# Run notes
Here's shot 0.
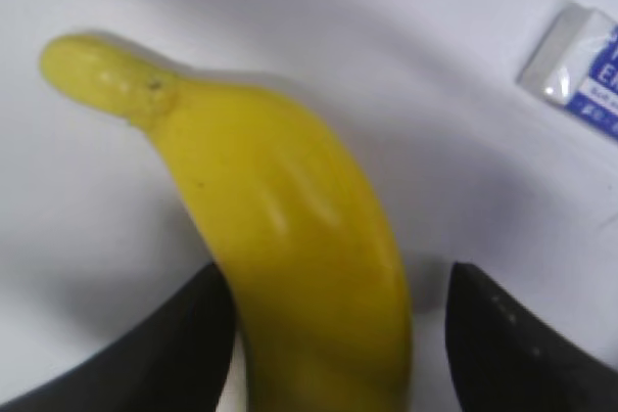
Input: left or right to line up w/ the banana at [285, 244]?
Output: left
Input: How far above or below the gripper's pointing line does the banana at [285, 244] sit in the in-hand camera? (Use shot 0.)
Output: up 22 mm
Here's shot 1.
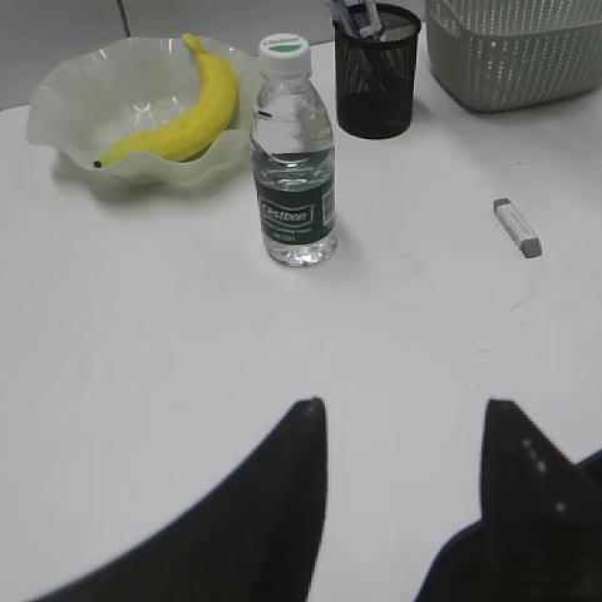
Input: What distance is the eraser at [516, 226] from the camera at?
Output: 519 mm
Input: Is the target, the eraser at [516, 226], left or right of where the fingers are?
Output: right
